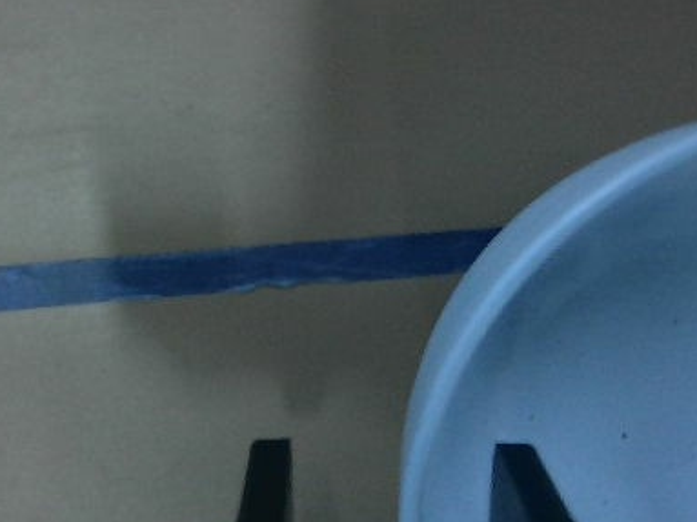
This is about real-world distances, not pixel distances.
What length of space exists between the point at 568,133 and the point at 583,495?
82 mm

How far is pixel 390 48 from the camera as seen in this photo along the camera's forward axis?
0.588 feet

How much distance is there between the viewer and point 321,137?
0.600 ft

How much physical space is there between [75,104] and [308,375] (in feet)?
0.264

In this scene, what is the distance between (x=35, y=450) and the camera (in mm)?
196

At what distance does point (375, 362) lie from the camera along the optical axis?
0.200 meters

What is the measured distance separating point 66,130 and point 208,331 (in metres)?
0.055

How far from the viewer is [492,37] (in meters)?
0.181

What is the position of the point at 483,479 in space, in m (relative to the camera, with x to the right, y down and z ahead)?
(0.028, 0.045, 0.179)

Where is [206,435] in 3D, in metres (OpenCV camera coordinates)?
(-0.034, 0.041, 0.200)

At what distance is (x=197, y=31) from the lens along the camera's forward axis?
17.3 centimetres

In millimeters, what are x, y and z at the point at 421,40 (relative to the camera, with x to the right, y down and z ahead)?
(16, -47, 180)

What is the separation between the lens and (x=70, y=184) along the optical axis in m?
0.179

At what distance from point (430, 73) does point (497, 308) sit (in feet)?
0.188

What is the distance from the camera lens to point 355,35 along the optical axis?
178 millimetres

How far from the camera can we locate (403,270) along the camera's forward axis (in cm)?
19.4

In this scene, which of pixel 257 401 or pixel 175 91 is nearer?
pixel 175 91

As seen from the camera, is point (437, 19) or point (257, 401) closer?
point (437, 19)

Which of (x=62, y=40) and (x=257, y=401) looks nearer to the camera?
(x=62, y=40)

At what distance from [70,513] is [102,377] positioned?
0.119 ft

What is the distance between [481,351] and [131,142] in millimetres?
86
